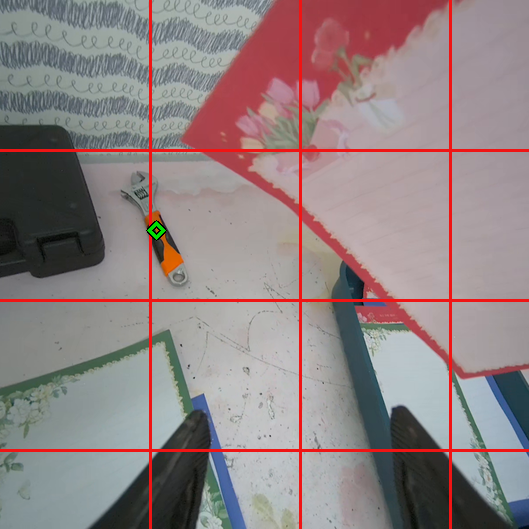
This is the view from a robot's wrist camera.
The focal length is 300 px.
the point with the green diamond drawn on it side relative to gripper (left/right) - left
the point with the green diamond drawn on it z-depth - 16.1 in
